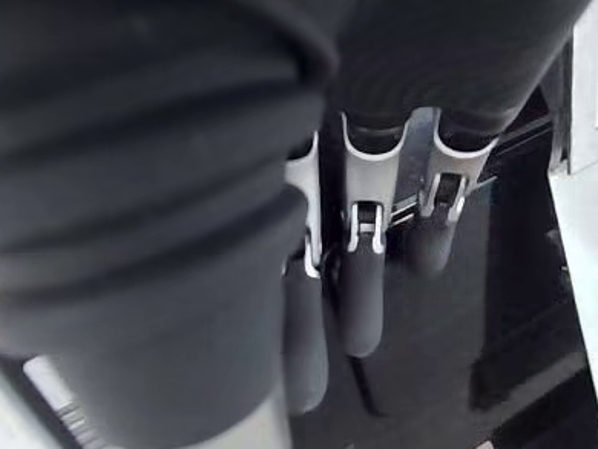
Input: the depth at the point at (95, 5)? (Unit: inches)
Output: about 1.9 inches
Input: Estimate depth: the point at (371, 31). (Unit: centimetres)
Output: about 7.2 centimetres
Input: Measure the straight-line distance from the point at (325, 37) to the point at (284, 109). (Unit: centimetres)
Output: about 1.2 centimetres
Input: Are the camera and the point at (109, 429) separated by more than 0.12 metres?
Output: nope
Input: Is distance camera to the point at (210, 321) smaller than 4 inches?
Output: yep
